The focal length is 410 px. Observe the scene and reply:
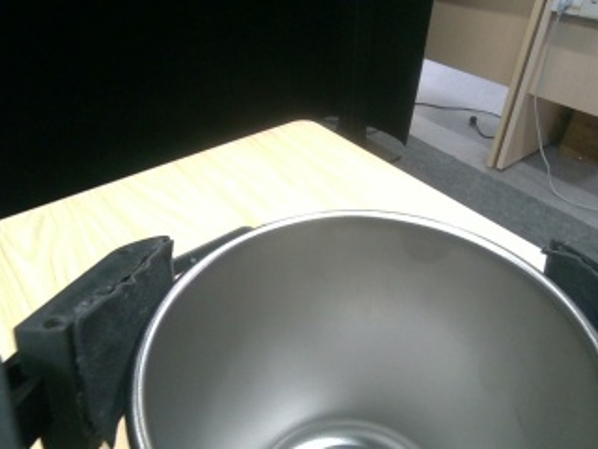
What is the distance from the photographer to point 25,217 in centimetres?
41.1

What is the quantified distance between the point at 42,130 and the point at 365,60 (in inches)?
36.95

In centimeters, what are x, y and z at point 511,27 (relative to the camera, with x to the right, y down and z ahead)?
(73.6, -68.4, 136.7)

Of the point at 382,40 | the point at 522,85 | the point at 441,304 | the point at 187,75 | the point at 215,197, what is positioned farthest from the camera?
the point at 522,85

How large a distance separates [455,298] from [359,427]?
45 mm

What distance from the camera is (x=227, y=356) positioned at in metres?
0.091

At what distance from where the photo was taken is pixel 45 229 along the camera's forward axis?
39.6cm

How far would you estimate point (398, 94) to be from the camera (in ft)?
4.510

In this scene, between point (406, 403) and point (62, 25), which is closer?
point (406, 403)

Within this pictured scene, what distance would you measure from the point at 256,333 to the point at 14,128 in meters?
0.871

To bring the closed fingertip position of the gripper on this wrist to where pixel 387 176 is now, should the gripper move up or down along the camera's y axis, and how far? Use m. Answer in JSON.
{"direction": "up", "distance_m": 0.060}

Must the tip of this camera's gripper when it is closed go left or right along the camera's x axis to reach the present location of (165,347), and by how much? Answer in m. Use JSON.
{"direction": "left", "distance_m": 0.039}

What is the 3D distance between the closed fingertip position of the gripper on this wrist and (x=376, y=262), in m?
0.015

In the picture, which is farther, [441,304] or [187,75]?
[187,75]

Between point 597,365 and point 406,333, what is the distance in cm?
4.1

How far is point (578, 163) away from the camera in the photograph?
5.455 feet

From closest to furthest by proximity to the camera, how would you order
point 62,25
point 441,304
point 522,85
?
point 441,304 → point 62,25 → point 522,85

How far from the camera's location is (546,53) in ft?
4.306

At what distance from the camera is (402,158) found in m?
1.740

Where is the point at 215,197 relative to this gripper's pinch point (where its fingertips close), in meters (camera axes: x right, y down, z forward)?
(-0.100, -0.035, 0.314)

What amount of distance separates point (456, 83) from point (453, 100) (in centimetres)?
26.4

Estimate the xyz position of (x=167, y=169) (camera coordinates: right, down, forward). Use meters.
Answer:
(-0.150, -0.063, 0.472)

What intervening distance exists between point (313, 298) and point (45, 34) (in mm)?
856

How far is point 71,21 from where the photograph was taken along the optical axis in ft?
2.463

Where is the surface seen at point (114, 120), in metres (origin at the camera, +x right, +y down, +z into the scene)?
(-0.388, -0.219, 0.873)

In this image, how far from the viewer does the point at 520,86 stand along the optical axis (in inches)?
54.87

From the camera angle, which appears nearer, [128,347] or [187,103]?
[128,347]
